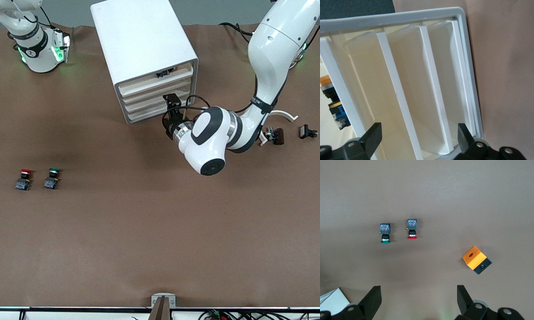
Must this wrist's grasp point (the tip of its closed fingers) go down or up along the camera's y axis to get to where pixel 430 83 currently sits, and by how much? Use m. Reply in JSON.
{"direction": "up", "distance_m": 0.058}

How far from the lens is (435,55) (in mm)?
324

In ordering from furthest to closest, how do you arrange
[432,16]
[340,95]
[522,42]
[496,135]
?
[496,135]
[432,16]
[522,42]
[340,95]

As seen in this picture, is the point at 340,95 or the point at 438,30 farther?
the point at 438,30

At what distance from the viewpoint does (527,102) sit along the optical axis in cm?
18.8

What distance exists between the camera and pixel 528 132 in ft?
0.657

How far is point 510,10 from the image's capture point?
173mm

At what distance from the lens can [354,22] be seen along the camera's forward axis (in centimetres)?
15.4

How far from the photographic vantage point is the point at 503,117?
23.2 cm

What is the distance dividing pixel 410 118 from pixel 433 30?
0.649ft

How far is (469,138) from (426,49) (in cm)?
14.9

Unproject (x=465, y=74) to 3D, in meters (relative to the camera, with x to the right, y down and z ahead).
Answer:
(0.074, -0.013, 0.258)

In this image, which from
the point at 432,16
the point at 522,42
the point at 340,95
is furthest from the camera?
the point at 432,16

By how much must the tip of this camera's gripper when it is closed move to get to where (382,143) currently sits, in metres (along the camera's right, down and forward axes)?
(-0.108, 0.099, 0.169)

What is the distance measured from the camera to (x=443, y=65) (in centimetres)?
31.0

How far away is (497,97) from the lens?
0.231m

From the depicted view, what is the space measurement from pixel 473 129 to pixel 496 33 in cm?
20.5

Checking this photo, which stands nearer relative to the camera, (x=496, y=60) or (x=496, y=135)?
(x=496, y=60)

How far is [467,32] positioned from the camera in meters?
0.242

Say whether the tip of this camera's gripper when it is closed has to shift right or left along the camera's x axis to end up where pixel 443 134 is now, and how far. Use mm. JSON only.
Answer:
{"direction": "right", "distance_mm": 42}

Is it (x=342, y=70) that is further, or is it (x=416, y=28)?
(x=416, y=28)

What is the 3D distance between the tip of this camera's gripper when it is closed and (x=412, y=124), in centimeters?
4.4

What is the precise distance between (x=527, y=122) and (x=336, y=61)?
27.3cm

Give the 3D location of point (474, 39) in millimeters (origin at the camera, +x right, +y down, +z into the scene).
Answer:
(86, -78, 238)

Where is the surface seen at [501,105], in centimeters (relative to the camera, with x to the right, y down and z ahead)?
(13.1, 4.4, 22.9)

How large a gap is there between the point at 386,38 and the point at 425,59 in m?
0.075
